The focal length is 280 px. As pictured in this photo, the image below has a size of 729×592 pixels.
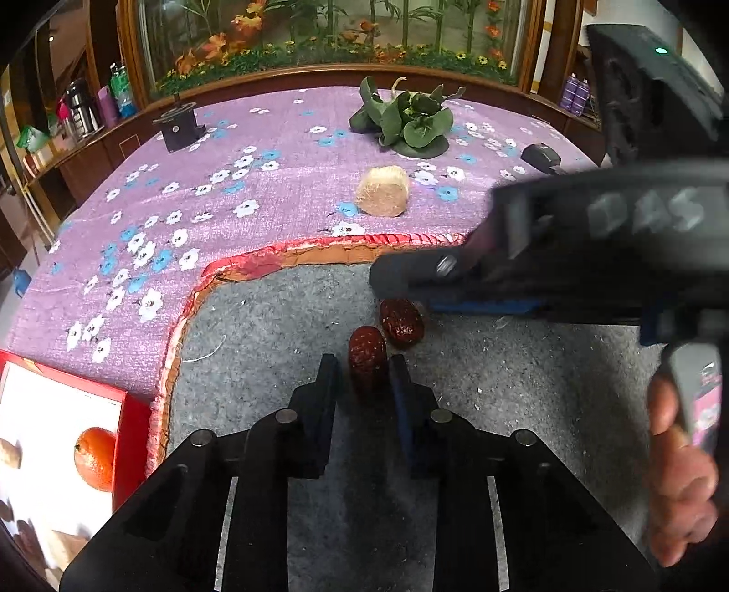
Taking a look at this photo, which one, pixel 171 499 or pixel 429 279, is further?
pixel 429 279

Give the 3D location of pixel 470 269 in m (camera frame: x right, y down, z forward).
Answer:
(0.029, -0.007, 0.069)

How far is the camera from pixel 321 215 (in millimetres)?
208

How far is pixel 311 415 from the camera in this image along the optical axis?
8.4 centimetres

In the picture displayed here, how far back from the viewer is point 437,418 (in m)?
0.077

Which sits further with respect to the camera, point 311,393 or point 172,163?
point 172,163

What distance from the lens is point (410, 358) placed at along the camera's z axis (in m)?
0.136

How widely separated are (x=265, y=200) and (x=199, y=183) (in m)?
0.102

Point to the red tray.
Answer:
[132,437]

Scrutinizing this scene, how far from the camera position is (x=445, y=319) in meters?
0.149

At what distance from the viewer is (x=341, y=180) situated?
0.238 m

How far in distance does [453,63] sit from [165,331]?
140.0cm

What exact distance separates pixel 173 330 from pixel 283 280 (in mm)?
73

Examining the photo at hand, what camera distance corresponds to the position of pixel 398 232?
0.627 ft

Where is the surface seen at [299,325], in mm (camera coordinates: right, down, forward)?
(-32, 15, 143)

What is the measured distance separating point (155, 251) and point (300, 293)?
0.482ft

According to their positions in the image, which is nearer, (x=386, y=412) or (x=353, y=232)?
(x=386, y=412)

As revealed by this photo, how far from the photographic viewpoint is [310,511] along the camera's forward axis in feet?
0.300
